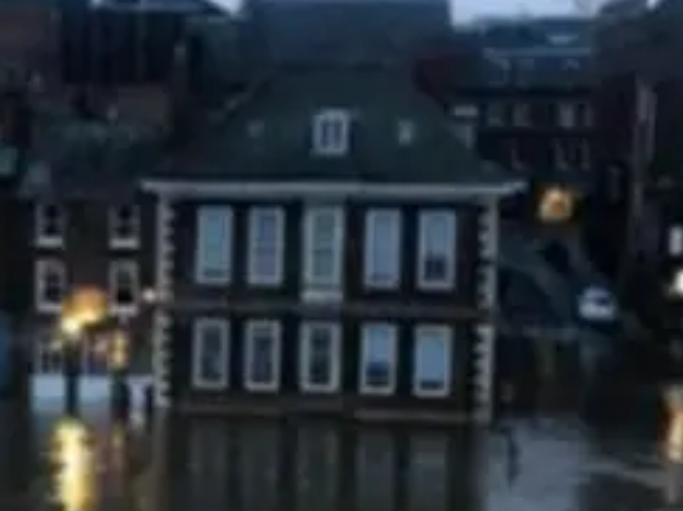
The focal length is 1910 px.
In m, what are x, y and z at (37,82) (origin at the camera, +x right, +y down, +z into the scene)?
(-11.34, -6.48, 70.69)

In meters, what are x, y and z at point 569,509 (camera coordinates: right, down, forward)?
(4.34, 4.88, 37.32)

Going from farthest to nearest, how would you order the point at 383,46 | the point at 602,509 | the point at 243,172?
the point at 383,46 > the point at 243,172 > the point at 602,509

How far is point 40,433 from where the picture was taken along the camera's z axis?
43.3 meters

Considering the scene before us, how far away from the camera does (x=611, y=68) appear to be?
79.9m

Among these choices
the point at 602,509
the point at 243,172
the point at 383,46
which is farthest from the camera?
the point at 383,46

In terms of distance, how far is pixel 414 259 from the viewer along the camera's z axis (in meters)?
45.9

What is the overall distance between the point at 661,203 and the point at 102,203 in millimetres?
24821

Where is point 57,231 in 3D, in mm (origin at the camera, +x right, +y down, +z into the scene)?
(-7378, -618, 49289)

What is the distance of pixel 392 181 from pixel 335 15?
34.2 metres

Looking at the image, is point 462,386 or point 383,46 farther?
point 383,46

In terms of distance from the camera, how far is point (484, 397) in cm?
4622

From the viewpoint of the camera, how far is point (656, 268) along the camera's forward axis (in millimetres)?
67484

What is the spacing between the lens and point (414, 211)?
45886 mm

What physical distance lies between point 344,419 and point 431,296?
142 inches

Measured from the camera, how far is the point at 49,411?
4628 cm

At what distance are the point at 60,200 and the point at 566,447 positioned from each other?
14.5m

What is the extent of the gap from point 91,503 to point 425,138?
14.3m

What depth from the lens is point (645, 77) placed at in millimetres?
72754

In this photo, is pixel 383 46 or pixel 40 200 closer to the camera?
pixel 40 200

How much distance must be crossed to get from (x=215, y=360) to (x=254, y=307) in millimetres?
1635

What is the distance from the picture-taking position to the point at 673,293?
2538 inches

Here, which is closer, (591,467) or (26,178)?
(591,467)
